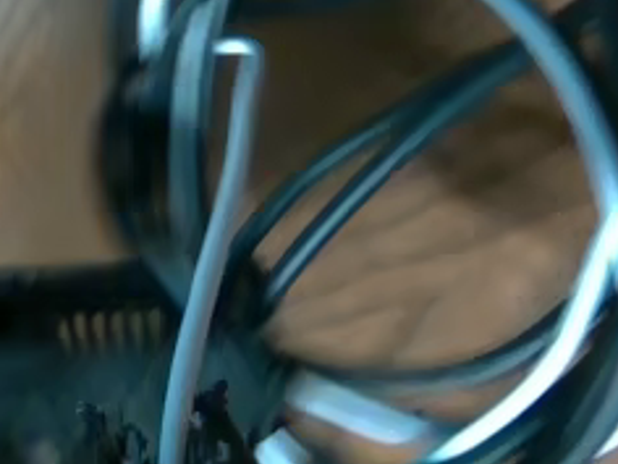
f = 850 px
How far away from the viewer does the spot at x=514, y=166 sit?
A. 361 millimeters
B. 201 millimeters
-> B
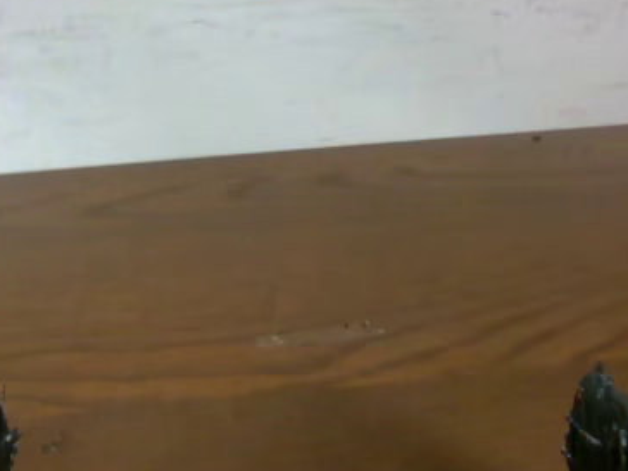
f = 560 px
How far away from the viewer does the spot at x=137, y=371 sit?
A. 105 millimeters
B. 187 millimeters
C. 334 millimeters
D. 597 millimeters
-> C
